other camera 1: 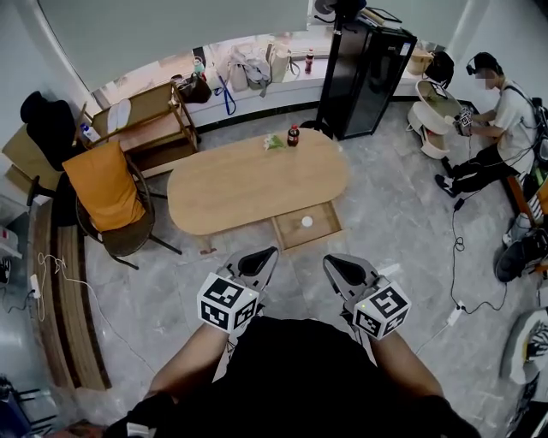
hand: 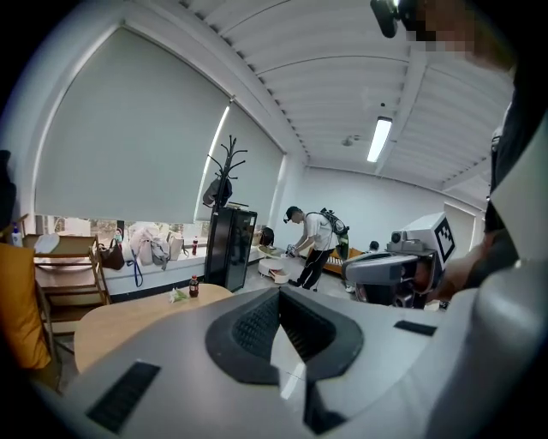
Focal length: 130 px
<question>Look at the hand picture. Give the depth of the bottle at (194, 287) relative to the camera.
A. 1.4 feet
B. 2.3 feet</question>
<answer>B. 2.3 feet</answer>
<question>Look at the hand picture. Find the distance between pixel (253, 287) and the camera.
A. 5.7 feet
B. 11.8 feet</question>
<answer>A. 5.7 feet</answer>
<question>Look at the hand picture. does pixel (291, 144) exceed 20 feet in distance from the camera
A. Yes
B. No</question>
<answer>B. No</answer>
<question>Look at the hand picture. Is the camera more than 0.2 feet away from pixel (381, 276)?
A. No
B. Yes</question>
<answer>B. Yes</answer>
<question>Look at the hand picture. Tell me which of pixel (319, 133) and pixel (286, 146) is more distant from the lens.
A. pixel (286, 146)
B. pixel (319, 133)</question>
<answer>A. pixel (286, 146)</answer>
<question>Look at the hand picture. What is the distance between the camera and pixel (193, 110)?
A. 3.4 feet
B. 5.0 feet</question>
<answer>A. 3.4 feet</answer>
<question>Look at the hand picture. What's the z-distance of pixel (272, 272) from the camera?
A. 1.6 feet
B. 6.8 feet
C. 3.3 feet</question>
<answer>B. 6.8 feet</answer>
